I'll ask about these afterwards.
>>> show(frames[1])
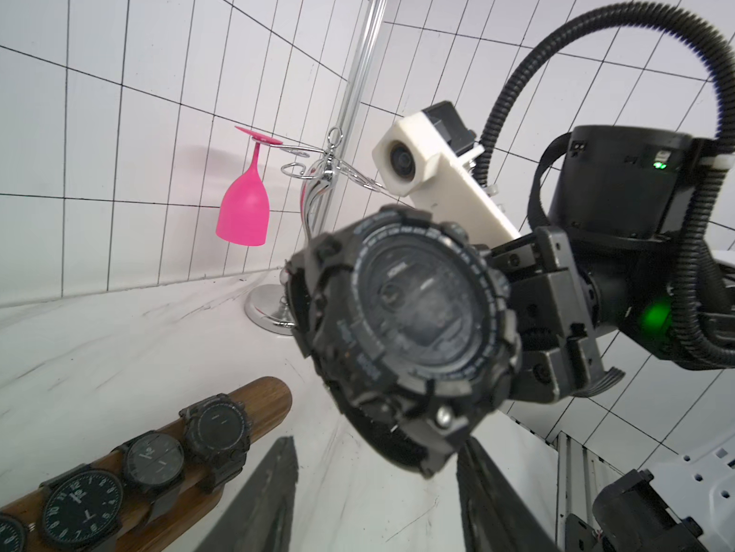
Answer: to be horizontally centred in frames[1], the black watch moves right.
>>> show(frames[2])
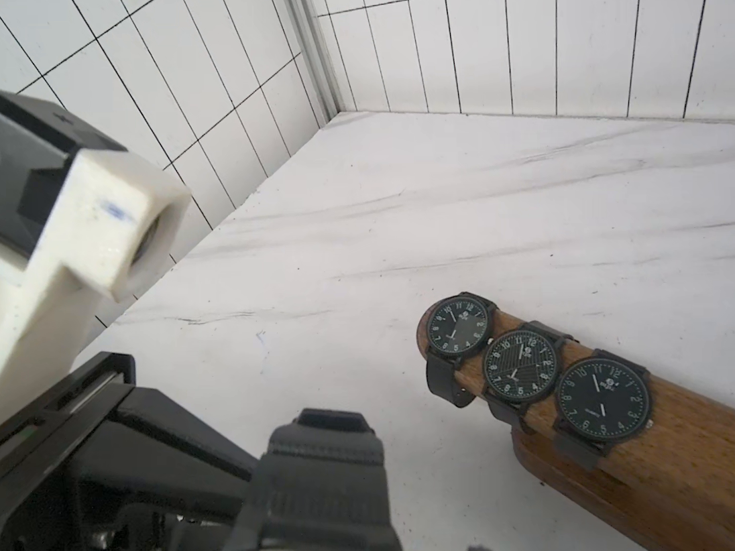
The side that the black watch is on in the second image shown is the right.
